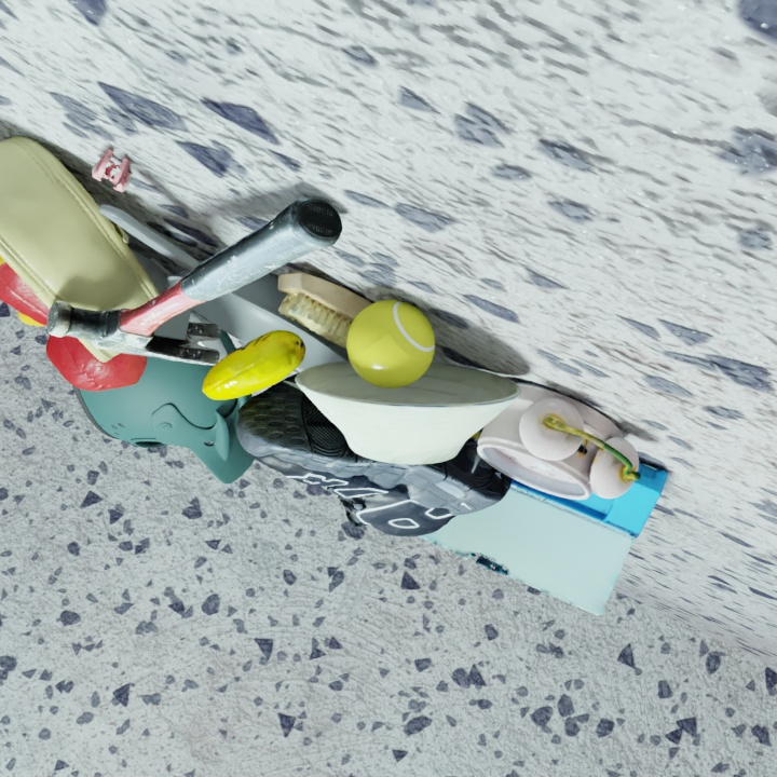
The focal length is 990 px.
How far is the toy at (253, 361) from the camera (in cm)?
81.9
